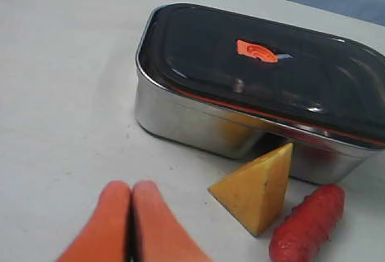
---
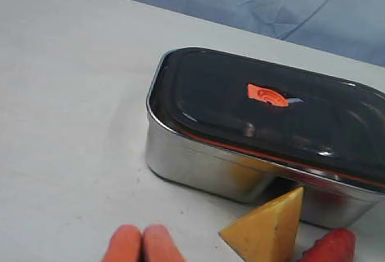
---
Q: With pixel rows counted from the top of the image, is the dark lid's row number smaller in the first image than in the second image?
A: Yes
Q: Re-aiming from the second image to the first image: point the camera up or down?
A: Down
